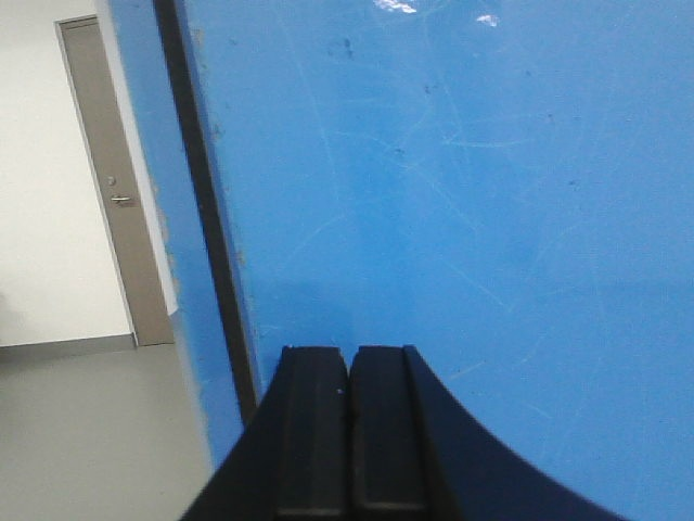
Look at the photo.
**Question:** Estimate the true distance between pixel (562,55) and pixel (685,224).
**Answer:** Roughly 76 mm in a straight line.

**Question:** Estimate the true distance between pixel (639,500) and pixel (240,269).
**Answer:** Roughly 198 mm in a straight line.

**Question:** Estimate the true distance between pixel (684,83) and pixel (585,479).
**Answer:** Roughly 161 mm in a straight line.

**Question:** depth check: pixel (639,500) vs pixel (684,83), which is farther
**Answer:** My answer is pixel (639,500).

